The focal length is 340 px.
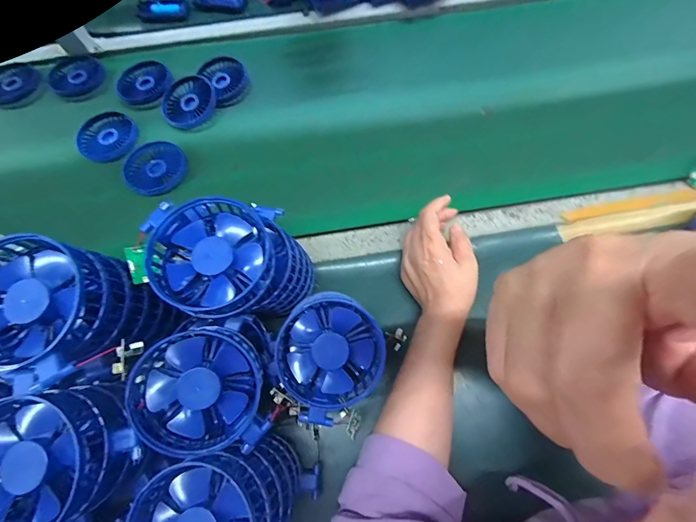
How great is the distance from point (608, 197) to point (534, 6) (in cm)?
37.2

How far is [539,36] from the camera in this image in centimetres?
57.5

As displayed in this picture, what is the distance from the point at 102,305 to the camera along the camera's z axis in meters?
0.25

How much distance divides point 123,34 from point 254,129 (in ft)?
0.95

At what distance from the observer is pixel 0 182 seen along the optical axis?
0.50 m

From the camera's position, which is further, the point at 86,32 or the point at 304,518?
the point at 86,32

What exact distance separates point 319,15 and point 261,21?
0.10m

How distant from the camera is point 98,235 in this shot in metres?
0.60

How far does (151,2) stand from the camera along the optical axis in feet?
1.95

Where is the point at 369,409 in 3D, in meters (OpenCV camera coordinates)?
(0.024, 0.169, 0.390)

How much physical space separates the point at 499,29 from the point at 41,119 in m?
0.76

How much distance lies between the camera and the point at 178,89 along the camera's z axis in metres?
0.54

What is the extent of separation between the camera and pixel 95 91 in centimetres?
55.7

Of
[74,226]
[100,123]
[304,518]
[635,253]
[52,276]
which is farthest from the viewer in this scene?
[74,226]

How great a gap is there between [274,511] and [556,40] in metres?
0.76

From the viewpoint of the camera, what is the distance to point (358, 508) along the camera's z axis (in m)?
0.28

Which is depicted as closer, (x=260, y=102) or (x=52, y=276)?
(x=52, y=276)

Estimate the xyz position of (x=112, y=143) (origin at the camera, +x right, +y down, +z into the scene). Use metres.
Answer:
(-0.352, -0.176, 0.512)

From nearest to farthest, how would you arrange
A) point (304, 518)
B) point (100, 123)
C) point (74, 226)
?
1. point (304, 518)
2. point (100, 123)
3. point (74, 226)

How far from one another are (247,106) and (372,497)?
0.55 meters

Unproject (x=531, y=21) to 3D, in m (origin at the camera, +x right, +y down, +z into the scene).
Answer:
(0.310, -0.403, 0.577)

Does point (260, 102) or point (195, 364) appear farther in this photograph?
point (260, 102)

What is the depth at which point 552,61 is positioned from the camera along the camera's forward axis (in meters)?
0.57
